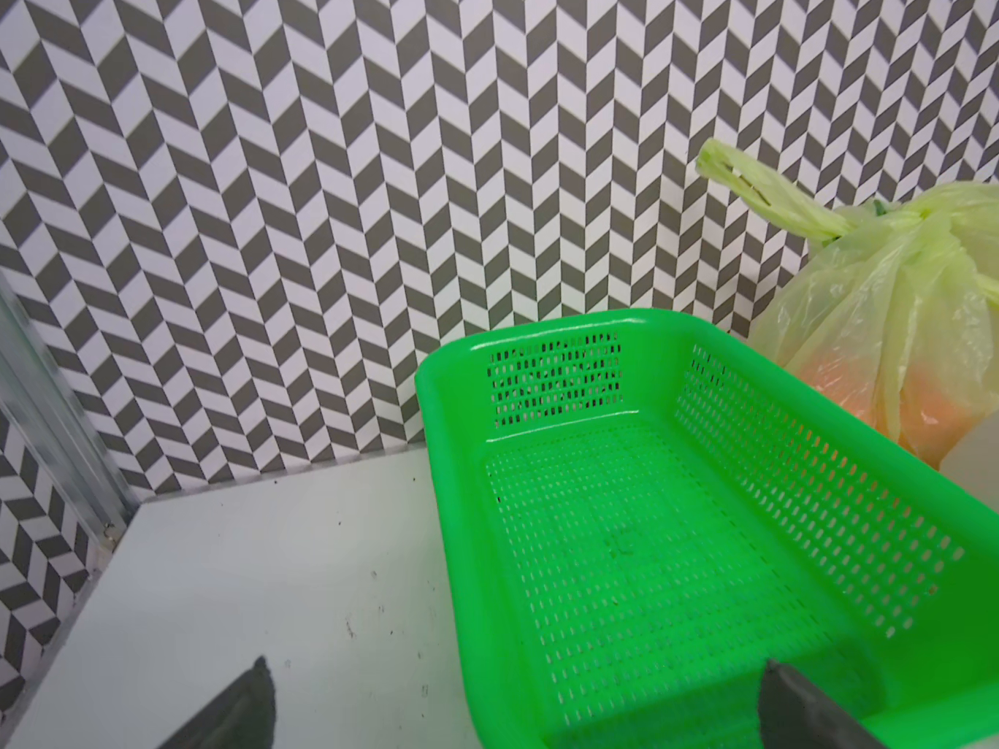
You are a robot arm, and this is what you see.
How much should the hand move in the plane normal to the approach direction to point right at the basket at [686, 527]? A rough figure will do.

The alignment correction needed for the basket at [686, 527] in the end effector's frame is 15cm right and 16cm down.

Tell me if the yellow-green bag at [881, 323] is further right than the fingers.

Yes

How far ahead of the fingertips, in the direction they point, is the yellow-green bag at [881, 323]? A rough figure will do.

The yellow-green bag at [881, 323]: 26cm.

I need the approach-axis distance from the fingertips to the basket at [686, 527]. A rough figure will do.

23cm forward.

